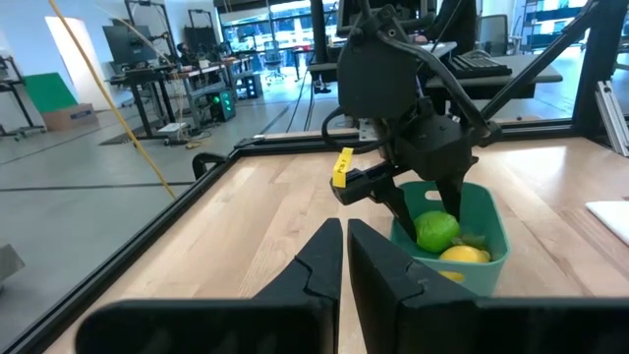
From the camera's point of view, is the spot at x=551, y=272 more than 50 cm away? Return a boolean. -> False
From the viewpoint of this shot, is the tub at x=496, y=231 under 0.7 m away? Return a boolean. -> True
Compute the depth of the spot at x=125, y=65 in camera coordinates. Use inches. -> Around 138.2 in
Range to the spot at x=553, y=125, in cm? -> Around 64.4 cm
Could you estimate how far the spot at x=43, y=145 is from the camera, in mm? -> Around 4547 mm
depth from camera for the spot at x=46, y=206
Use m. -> Around 2.579 m
